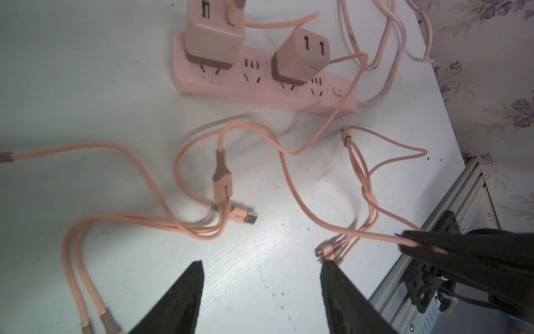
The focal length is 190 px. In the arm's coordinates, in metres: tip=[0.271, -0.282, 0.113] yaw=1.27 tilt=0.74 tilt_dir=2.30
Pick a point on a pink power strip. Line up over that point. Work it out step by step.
Pink power strip: pixel (245, 84)
Where the gripper would land: (221, 234)
Error right in the picture ≈ 0.014 m
Error up in the picture ≈ 0.137 m
Picture right, in the arm's axes = (cos(yaw), sin(yaw)) = (cos(1.27), sin(1.27)) = (0.296, 0.955)
Picture up, in the arm's axes = (-sin(yaw), cos(yaw)) = (-0.955, 0.296)
Move = error right × picture right + error up × picture up = 0.014 × (0.296, 0.955) + 0.137 × (-0.955, 0.296) = (-0.127, 0.054) m
Target = tip + move = (0.271, -0.282) + (-0.127, 0.054) = (0.144, -0.228) m
Length of the move = √((-0.127)² + 0.054²) = 0.138 m
Lined up before moving (within 0.02 m)? 0.138 ≥ 0.02, so no
